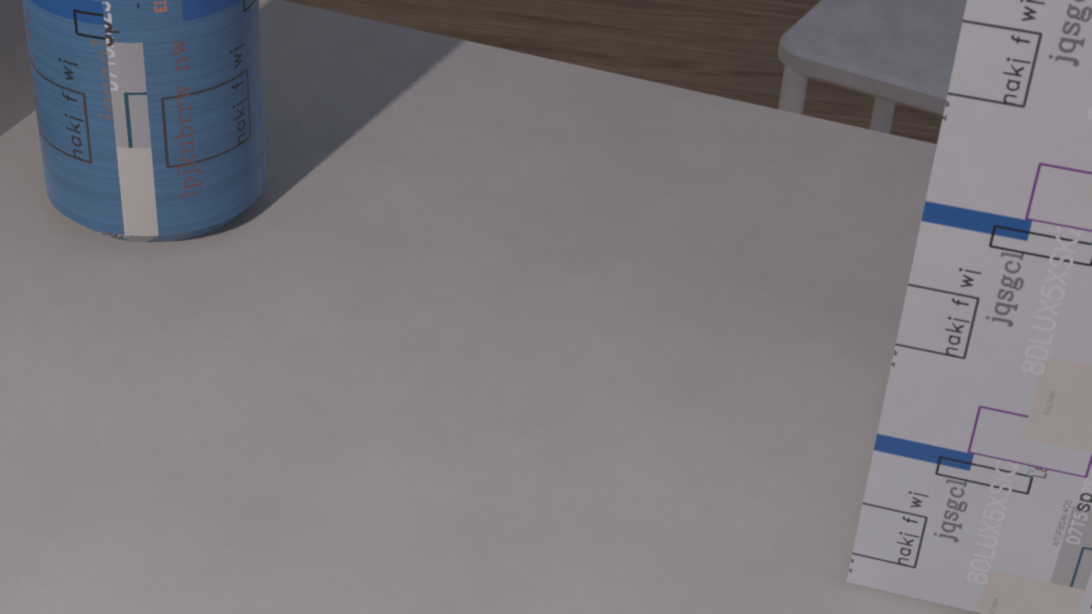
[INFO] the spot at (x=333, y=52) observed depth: 621mm
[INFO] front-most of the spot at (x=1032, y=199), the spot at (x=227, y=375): the spot at (x=1032, y=199)
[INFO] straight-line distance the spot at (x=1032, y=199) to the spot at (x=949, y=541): 90mm
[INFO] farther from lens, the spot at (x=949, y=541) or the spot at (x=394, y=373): the spot at (x=394, y=373)
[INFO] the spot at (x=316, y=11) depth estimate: 648mm
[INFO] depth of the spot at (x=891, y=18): 2062mm
